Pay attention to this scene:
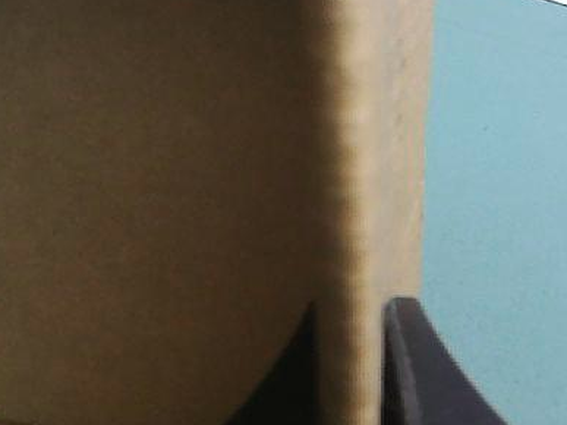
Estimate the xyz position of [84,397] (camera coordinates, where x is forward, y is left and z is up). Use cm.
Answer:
(19.2, 4.9, -4.6)

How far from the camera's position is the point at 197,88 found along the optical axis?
0.520 ft

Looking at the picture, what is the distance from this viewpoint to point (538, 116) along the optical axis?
20.45 inches

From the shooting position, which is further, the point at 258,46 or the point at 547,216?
the point at 547,216

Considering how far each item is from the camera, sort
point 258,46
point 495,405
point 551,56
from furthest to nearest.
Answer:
point 551,56
point 495,405
point 258,46

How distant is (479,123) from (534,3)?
132 mm

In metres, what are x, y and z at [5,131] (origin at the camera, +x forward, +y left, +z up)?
(0.170, 0.062, 0.019)

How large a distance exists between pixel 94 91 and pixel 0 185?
33mm

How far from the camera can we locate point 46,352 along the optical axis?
0.190m

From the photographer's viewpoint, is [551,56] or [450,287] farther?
[551,56]

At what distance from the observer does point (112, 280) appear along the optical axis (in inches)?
7.06

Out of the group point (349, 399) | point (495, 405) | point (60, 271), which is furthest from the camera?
point (495, 405)

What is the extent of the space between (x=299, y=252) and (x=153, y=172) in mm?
38

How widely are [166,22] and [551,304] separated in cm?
38.1

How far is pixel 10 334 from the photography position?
7.48 inches

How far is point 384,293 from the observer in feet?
0.334

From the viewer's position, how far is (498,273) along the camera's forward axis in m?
0.467

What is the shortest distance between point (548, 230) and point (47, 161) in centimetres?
39.2

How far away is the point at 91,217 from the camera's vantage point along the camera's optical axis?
174 millimetres

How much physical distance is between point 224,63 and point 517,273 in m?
0.362

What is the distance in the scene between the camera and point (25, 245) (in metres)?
0.180

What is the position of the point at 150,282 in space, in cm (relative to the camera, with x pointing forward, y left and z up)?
(17.7, 3.1, -1.6)
